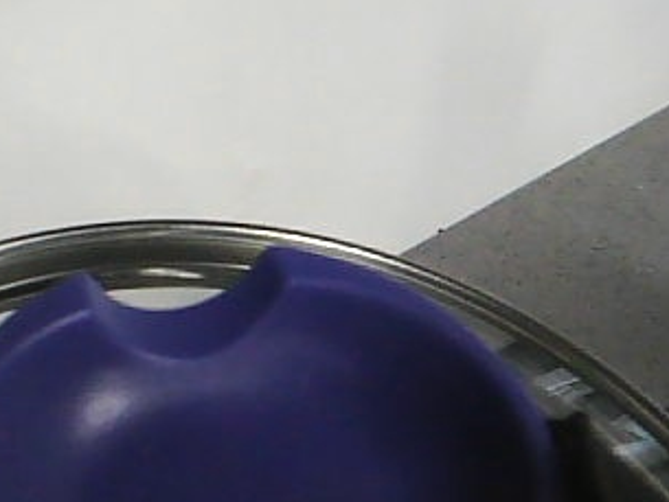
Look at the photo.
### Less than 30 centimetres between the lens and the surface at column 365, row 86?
no

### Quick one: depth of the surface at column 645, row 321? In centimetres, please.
Estimated at 56.9 centimetres.

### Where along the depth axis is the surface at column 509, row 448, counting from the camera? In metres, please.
Somewhere near 0.109 metres.

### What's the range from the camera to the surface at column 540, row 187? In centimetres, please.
I'd estimate 66.4 centimetres.

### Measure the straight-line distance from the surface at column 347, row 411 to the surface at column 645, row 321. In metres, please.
0.480 metres or so.

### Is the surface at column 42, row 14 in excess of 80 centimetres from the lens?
no

